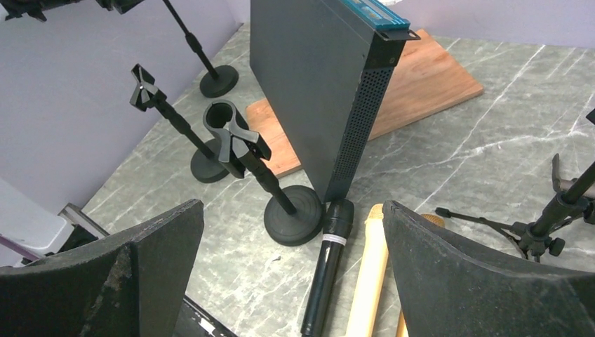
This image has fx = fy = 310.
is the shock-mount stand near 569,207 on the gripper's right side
Yes
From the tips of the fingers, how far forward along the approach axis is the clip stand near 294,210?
Approximately 19.4 centimeters
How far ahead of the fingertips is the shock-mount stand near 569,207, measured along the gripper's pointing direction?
Approximately 6.9 centimeters
